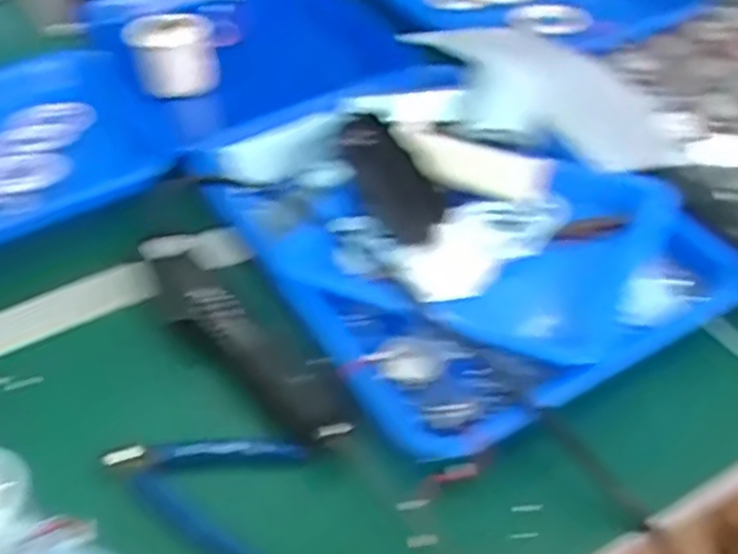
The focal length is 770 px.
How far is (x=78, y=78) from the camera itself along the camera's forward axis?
744mm

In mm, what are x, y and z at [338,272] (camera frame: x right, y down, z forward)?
(-20, -3, 507)

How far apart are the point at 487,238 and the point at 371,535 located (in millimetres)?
217

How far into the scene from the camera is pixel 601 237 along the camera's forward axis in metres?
0.521

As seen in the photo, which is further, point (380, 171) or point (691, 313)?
point (380, 171)

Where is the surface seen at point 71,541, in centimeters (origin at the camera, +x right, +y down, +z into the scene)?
(-13.8, 12.3, 35.0)

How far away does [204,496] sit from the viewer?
0.423m

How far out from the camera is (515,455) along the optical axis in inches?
16.45

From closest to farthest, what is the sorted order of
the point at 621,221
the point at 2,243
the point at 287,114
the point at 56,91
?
the point at 621,221
the point at 2,243
the point at 56,91
the point at 287,114

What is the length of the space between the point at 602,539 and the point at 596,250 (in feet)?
0.624

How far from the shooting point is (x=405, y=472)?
1.357 ft

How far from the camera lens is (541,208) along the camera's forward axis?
535mm

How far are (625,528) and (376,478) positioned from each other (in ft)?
0.432

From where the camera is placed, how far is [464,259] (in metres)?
0.519

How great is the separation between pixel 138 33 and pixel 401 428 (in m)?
0.456

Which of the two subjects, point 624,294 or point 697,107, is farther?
point 697,107

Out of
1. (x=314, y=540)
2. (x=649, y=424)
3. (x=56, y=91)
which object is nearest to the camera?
(x=314, y=540)

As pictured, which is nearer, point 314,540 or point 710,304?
point 314,540

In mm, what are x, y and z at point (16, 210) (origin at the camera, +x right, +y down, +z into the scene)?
(-280, -53, 596)

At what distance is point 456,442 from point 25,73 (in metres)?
0.599

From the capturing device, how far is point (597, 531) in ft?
1.366

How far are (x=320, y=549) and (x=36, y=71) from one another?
589 millimetres

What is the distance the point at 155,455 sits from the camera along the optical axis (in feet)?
1.419
